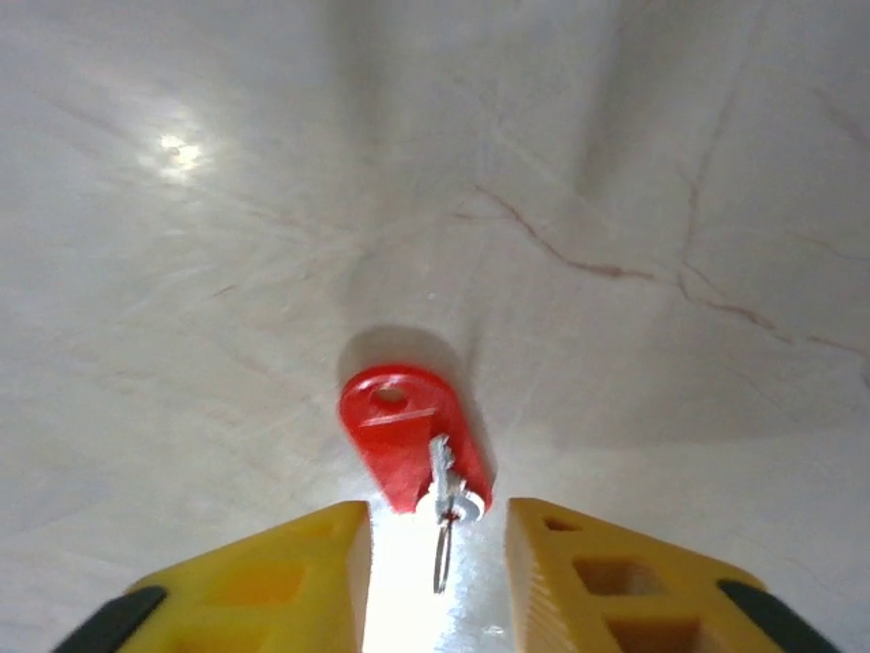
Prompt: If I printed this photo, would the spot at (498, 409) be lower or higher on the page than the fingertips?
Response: Higher.

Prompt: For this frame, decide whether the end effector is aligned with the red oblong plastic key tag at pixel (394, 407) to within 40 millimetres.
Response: Yep.

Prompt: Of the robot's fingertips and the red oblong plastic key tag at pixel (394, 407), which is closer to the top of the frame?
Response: The red oblong plastic key tag at pixel (394, 407).

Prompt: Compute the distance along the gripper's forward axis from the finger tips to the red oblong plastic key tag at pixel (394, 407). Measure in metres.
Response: About 0.012 metres.

